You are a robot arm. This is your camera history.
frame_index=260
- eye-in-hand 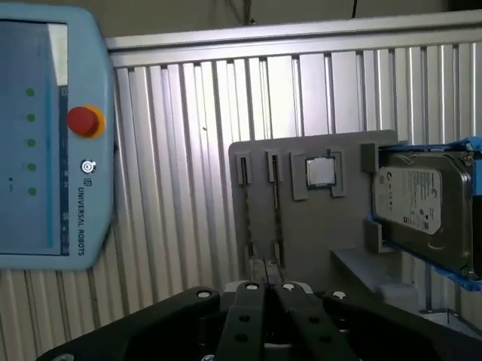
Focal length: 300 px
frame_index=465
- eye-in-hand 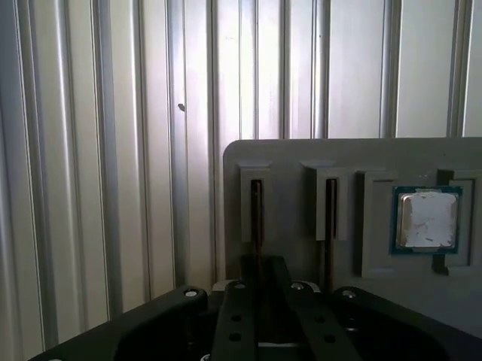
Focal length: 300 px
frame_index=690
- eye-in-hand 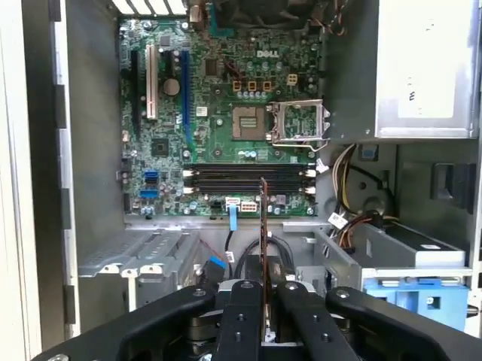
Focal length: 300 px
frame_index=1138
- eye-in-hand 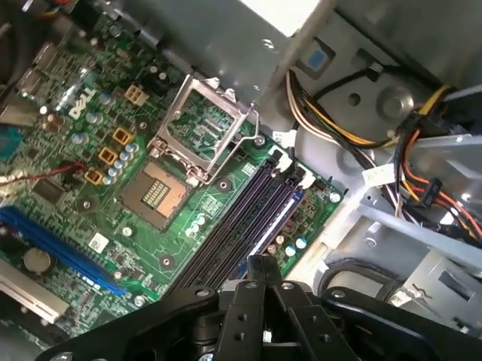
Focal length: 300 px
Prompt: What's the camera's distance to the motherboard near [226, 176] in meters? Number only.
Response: 0.224

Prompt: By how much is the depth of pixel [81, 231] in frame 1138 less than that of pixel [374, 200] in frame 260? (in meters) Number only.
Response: 0.133

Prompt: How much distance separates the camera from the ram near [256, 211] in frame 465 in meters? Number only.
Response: 0.148

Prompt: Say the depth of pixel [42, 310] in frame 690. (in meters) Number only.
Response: 0.225

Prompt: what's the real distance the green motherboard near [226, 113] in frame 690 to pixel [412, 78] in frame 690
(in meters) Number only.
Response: 0.205

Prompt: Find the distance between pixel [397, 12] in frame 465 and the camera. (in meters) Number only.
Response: 0.162

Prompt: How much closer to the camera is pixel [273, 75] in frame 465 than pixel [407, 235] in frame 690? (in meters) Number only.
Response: 0.127

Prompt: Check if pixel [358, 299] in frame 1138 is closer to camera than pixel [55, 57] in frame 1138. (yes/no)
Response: Yes.

